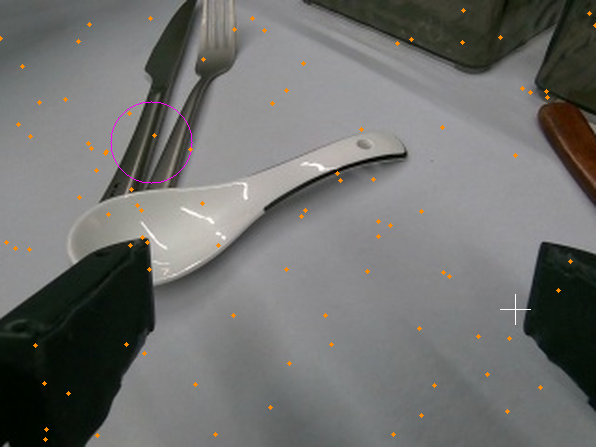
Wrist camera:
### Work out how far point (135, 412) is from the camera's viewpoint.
0.120 metres

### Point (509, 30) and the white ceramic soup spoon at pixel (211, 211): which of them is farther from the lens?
Point (509, 30)

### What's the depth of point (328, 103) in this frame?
0.203 metres

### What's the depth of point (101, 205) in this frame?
0.146 metres

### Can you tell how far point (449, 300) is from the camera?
0.131 metres

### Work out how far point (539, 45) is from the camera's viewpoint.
0.212 metres

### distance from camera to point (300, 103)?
0.206 metres

